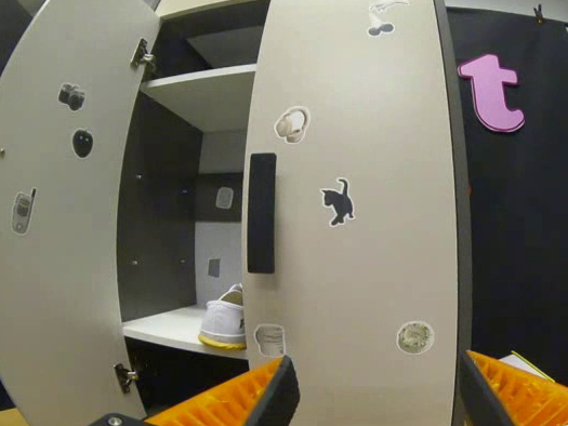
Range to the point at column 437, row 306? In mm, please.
350 mm
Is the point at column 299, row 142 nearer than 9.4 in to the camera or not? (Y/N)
N
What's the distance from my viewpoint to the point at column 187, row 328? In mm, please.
542 mm
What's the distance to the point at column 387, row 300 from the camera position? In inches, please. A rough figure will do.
14 in
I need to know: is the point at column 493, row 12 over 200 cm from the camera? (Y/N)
N
